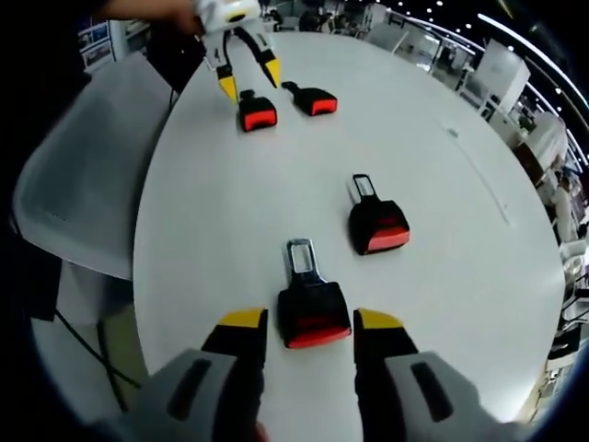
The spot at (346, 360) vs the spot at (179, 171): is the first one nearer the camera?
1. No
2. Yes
2.
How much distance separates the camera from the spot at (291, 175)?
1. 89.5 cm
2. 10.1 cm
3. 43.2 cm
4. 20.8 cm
4.
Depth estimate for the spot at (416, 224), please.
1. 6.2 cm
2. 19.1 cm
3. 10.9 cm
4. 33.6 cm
2.
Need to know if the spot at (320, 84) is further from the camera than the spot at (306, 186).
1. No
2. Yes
2.
